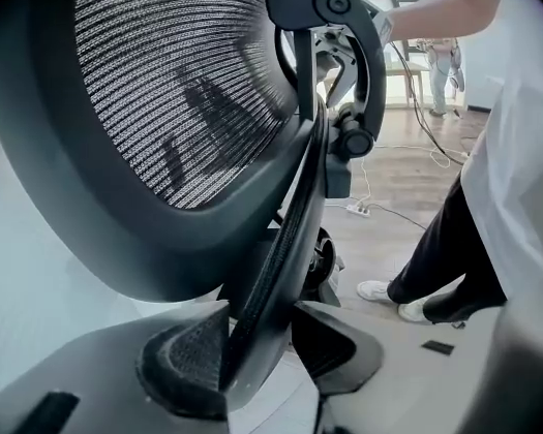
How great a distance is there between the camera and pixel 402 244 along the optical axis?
0.895 metres

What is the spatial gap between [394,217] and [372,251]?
0.341 meters

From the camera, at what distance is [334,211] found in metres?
1.292

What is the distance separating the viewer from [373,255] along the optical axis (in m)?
0.942

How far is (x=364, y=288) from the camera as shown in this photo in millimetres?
827

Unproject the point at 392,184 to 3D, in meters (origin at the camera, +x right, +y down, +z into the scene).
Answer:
(1.074, -0.298, 1.200)

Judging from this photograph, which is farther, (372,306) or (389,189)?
(389,189)

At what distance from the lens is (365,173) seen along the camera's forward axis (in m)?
1.398

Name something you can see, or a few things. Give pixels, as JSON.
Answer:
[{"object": "chair", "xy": [187, 117]}]

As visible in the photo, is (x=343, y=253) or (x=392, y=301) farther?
(x=343, y=253)

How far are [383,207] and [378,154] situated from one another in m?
0.750

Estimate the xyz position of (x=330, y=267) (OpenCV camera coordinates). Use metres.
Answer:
(0.149, 0.124, 0.369)

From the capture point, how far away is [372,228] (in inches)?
41.42

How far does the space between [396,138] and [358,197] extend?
109.3 centimetres

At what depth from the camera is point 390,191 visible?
3.835 ft

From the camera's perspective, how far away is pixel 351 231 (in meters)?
1.117

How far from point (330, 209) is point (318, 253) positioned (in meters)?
1.038
